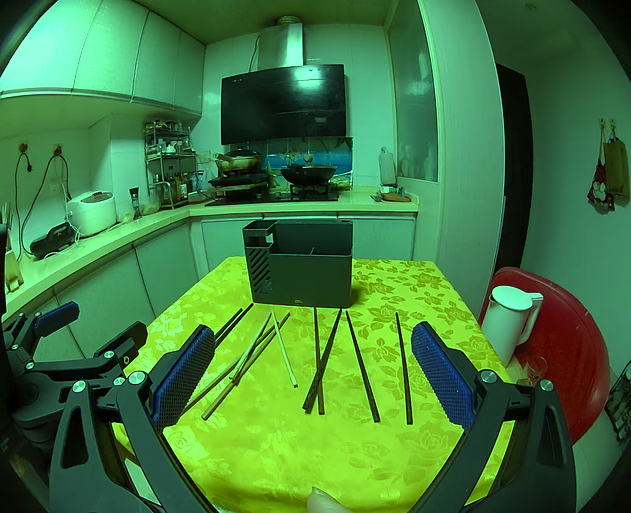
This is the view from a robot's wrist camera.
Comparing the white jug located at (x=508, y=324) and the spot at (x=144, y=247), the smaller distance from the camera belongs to the white jug located at (x=508, y=324).
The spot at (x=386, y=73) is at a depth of one hundred twenty-eight centimetres.
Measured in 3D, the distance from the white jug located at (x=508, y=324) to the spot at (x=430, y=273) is twenty-seven centimetres.
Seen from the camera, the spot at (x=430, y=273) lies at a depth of sixty-one centimetres.
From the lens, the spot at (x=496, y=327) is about forty-nine centimetres away.
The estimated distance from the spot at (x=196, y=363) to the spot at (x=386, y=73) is one hundred eighty-eight centimetres.
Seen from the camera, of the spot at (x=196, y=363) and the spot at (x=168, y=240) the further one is the spot at (x=168, y=240).
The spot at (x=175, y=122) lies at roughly one hundred thirty-three centimetres from the camera.
